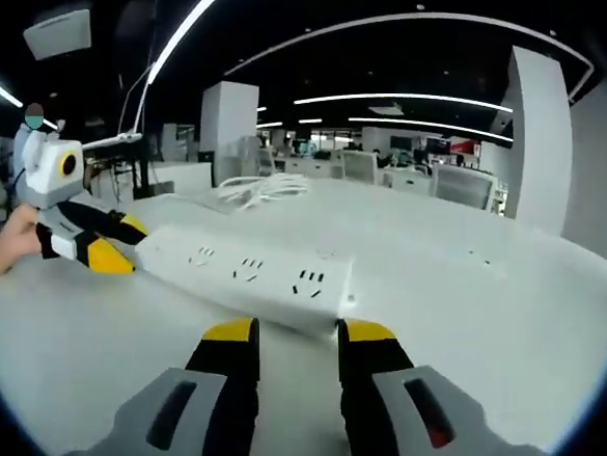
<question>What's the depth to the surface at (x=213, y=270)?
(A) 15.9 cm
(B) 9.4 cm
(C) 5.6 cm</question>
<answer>(A)</answer>
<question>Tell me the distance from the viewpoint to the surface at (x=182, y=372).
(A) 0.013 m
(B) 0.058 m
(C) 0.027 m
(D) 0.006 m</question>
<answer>(B)</answer>
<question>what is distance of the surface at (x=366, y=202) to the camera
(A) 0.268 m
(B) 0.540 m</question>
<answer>(B)</answer>
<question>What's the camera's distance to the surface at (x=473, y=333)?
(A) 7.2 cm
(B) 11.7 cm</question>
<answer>(B)</answer>
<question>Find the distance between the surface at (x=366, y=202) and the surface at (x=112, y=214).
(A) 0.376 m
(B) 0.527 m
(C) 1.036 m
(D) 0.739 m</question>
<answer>(B)</answer>
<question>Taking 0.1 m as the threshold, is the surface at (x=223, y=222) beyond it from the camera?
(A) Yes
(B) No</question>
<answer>(A)</answer>
